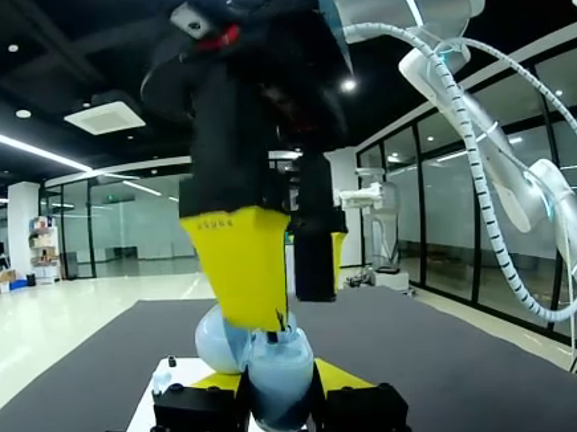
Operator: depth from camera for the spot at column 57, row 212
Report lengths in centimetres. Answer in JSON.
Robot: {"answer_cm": 447.2}
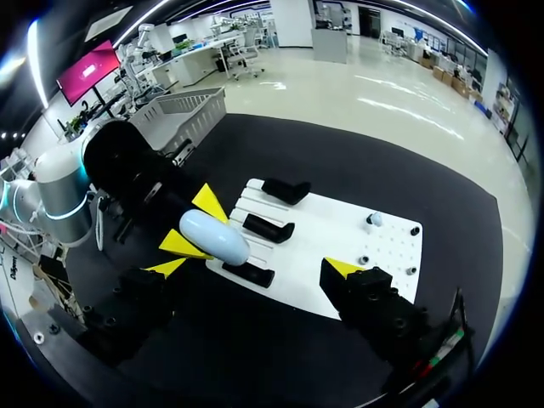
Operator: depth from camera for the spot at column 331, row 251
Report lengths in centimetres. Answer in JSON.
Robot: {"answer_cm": 21.2}
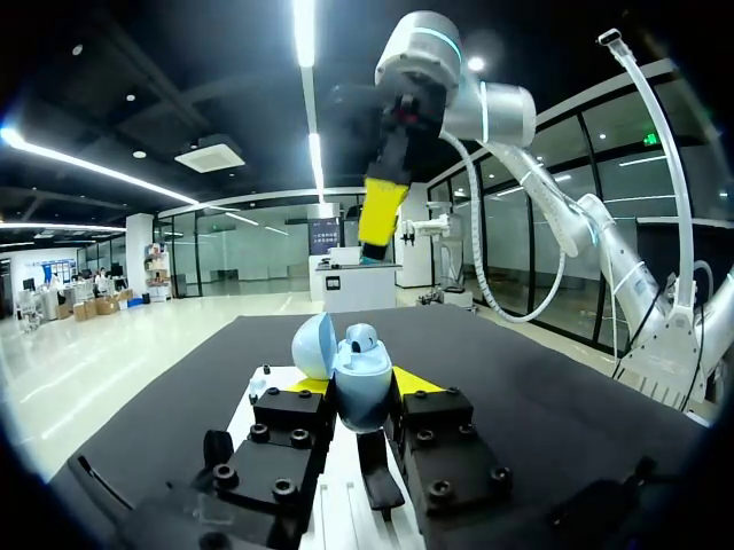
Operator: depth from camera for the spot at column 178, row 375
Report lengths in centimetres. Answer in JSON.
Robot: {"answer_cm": 27.6}
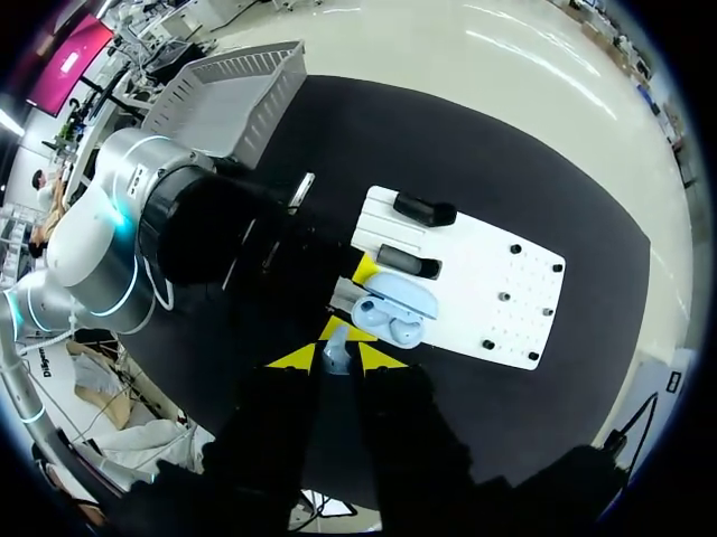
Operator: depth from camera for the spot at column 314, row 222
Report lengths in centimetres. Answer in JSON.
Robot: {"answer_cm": 29.2}
